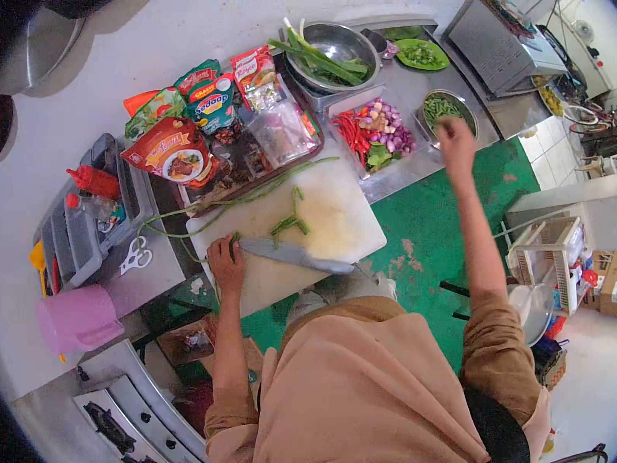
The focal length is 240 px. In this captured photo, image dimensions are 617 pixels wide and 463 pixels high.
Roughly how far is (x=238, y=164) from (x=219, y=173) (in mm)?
54

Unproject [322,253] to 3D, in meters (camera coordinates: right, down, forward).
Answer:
(0.033, 0.052, 0.555)

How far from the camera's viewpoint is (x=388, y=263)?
1.381m

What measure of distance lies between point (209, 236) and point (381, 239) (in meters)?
0.428

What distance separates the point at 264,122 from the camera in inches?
22.17

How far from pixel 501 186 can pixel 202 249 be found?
1907 millimetres

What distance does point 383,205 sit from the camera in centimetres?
137.9

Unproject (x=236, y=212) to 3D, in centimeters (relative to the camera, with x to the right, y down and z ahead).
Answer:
(-17.9, -4.8, 57.2)

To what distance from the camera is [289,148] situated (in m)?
0.563

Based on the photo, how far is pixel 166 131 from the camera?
352mm

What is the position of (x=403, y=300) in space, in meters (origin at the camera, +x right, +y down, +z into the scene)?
(0.610, 0.452, 1.414)

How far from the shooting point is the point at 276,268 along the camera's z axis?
1.805 feet

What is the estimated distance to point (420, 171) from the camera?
60.2cm

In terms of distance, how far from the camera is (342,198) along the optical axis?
0.572 meters

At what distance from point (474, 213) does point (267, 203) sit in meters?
0.455

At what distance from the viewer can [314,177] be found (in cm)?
57.6
